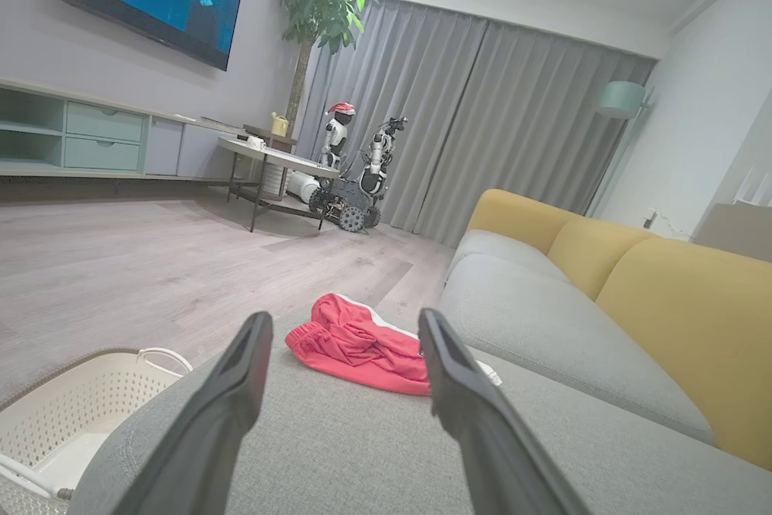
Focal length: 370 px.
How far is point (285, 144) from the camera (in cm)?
316.1
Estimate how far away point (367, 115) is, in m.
3.819
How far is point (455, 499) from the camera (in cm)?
31.0
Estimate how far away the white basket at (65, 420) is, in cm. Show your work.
Physical size ≈ 29.2 cm
Endpoints: (0, 503), (121, 349)
Size in pixels = √((121 - 0)² + (503 - 349)²) = 196 px
Distance from the camera = focal length · physical size / size in pixels = 370 · 29.2 / 196 = 55.1 cm
